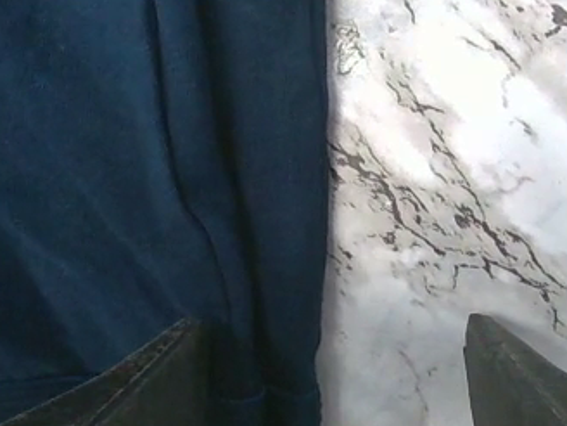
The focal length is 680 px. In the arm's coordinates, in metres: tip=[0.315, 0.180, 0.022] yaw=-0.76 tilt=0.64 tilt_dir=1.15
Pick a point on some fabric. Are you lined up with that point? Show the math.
Fabric: pixel (68, 16)
Where the gripper would land if lowered vertically: (347, 315)
Error right in the picture ≈ -0.060 m
Error up in the picture ≈ 0.067 m
Picture right, in the arm's axes = (cos(yaw), sin(yaw)) = (cos(-0.76), sin(-0.76)) = (0.725, -0.689)
Picture up, in the arm's axes = (-sin(yaw), cos(yaw)) = (0.689, 0.725)
Move = error right × picture right + error up × picture up = -0.060 × (0.725, -0.689) + 0.067 × (0.689, 0.725) = (0.003, 0.090) m
New position = tip + move = (0.315, 0.180) + (0.003, 0.090) = (0.318, 0.270) m
Length of the move = √(0.003² + 0.090²) = 0.090 m
Lined up (within 0.02 m)? 0.090 ≥ 0.02, so no
